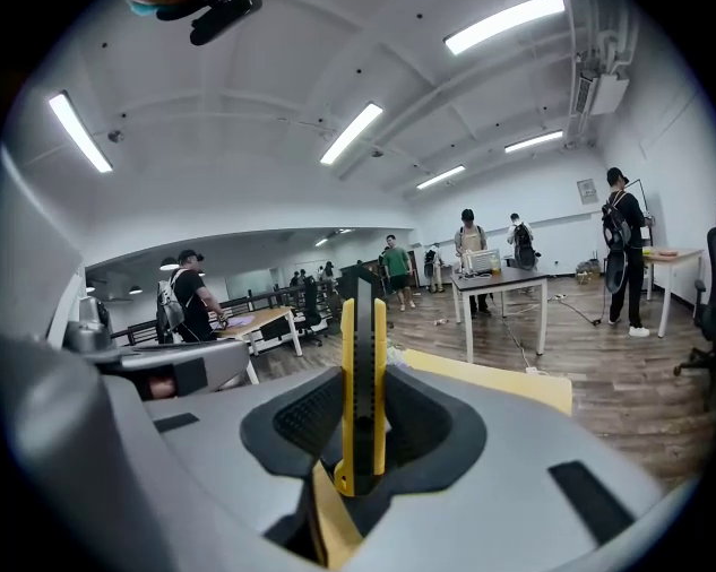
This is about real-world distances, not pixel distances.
Straight-line distance, the spot at pixel <300, 217> to the spot at pixel <315, 178>: 1.05 meters.
From the viewpoint of this photo, the spot at pixel <426, 205> is 4.84 meters away.
The distance between the camera and the spot at pixel <302, 320> comes out to 2.56 meters.
The distance from the camera to the spot at pixel <433, 283> exceeds that to the spot at pixel <300, 217> by 1.43 meters.
distance from the spot at pixel <433, 283> to the spot at pixel <302, 320> is roughly 3.73 meters
From the spot at pixel <426, 205> to the spot at pixel <506, 364> it is 4.97 meters.
